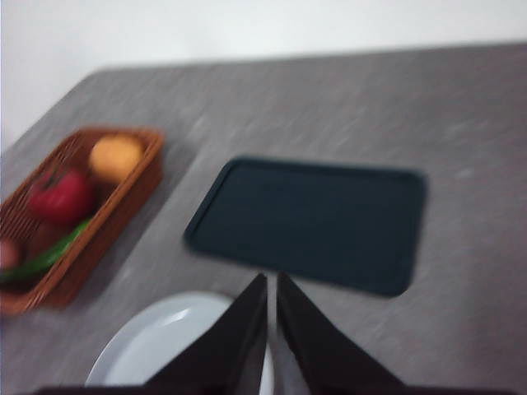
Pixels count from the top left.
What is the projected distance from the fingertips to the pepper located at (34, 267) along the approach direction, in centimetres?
28.8
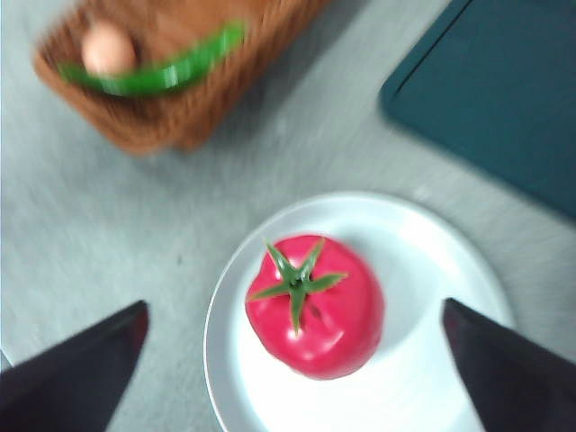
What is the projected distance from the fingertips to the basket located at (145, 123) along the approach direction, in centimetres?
24.5
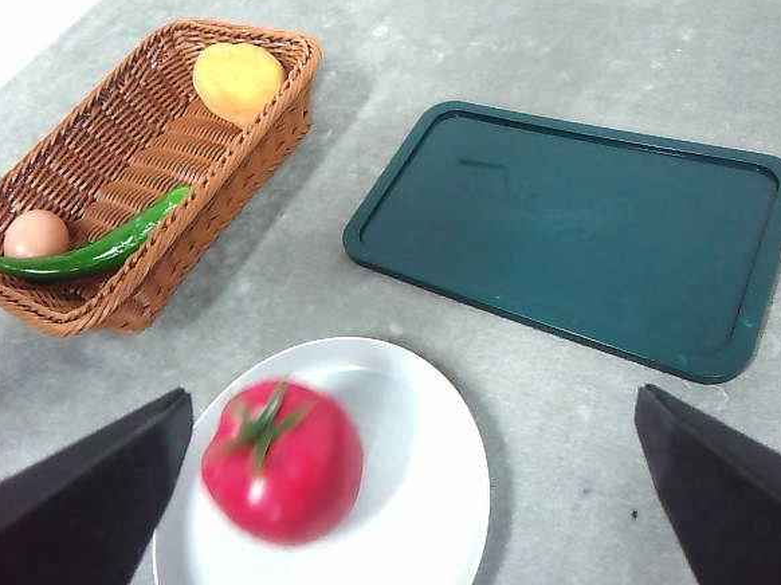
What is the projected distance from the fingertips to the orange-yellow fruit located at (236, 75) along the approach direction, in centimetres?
39.3
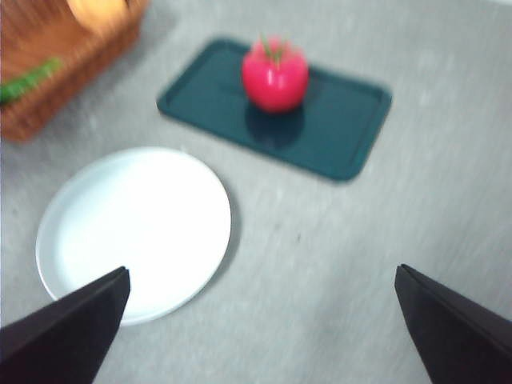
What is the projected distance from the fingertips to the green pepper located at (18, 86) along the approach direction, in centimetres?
34.2
